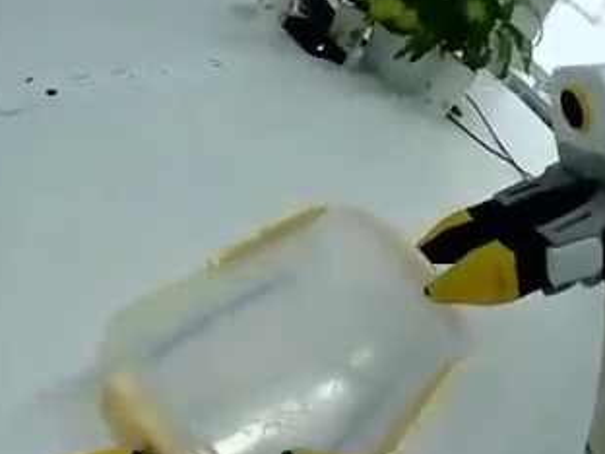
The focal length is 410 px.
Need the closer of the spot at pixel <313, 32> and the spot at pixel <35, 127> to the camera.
the spot at pixel <35, 127>

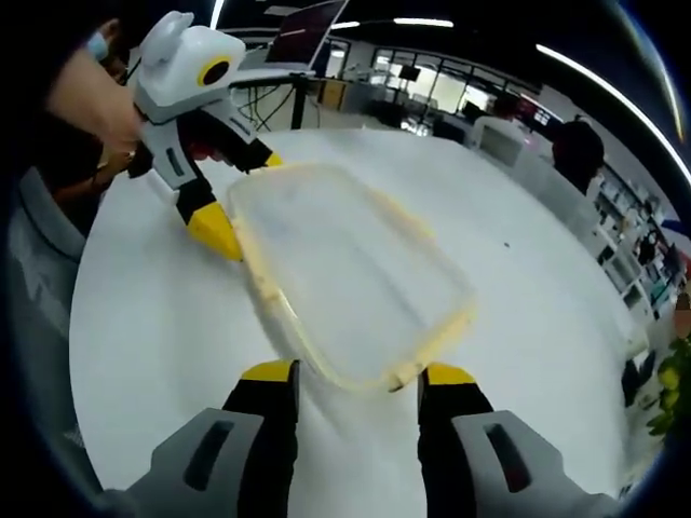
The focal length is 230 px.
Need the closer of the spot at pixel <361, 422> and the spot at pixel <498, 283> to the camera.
the spot at pixel <361, 422>

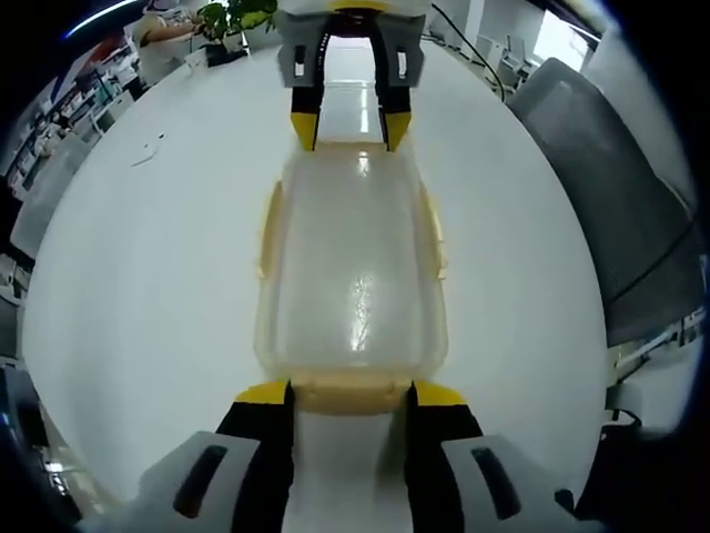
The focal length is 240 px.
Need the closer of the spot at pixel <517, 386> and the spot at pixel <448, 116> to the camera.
the spot at pixel <517, 386>

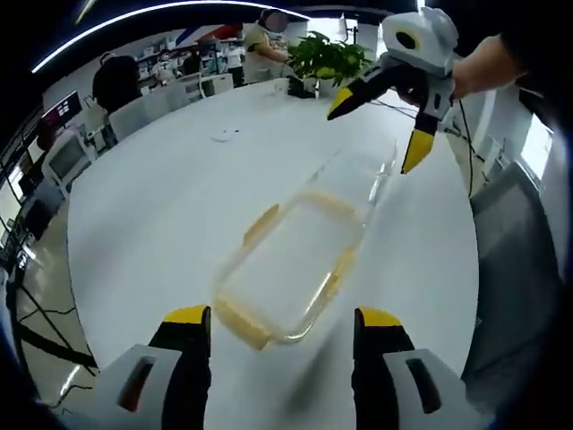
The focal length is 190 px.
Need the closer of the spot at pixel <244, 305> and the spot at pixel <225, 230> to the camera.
the spot at pixel <244, 305>

